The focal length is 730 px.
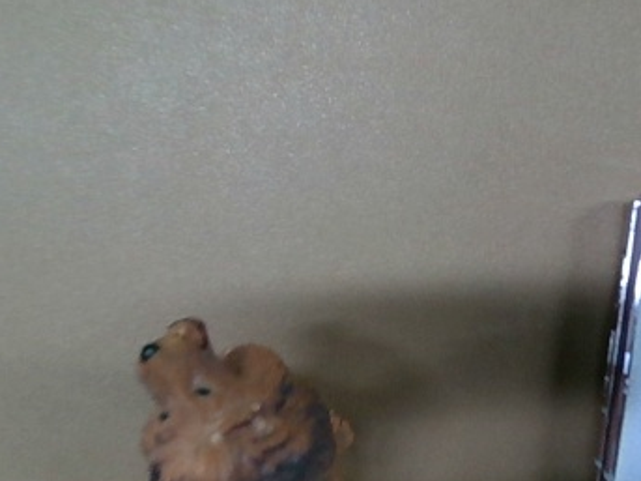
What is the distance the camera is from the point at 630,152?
0.590ft

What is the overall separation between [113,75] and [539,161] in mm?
111

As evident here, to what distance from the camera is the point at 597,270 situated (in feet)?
0.599

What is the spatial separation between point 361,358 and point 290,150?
0.186 feet

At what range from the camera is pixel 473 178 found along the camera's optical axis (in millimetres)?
183

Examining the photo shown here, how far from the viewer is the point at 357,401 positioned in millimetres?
189

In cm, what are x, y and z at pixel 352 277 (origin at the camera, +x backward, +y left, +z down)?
(-18.7, -0.8, 1.0)

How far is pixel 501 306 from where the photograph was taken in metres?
0.185

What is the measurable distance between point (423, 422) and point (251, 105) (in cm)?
9.3

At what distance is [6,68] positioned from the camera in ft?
0.627

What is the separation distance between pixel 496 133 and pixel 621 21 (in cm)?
4.1

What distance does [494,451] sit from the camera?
187 mm

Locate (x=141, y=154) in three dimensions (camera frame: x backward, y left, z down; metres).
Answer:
(-0.190, 0.046, -0.022)

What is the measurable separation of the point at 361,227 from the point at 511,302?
1.70 inches

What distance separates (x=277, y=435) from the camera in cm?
12.7

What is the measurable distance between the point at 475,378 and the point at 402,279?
3.2cm

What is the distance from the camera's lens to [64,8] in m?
0.189

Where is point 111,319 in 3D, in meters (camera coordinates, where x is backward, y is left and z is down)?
(-0.193, 0.055, 0.021)
